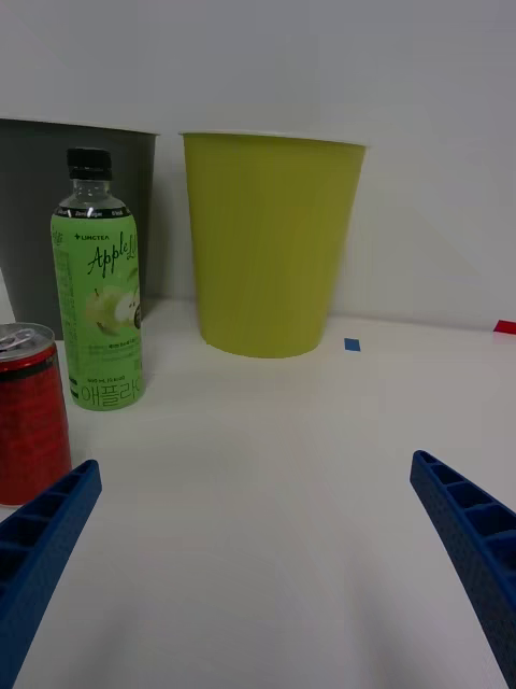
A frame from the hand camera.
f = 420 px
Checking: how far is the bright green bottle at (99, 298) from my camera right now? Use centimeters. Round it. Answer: 32
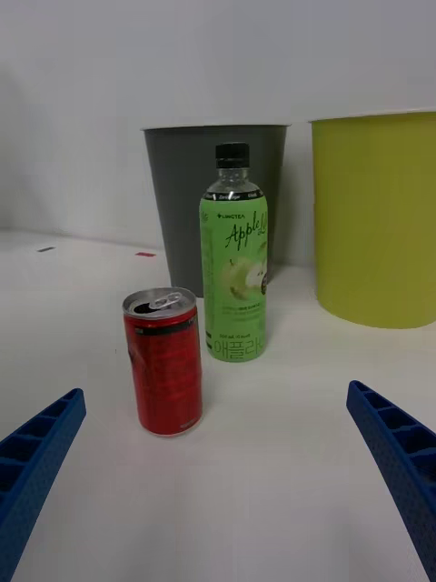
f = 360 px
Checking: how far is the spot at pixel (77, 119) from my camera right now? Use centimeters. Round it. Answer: 75
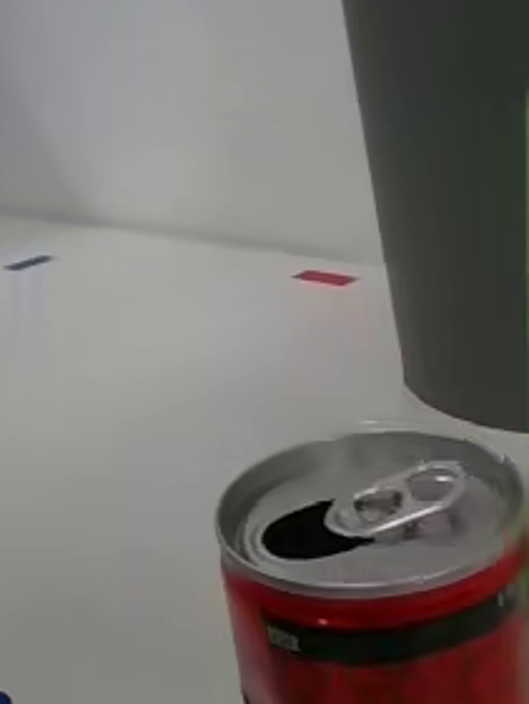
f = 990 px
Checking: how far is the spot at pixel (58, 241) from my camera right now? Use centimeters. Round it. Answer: 83
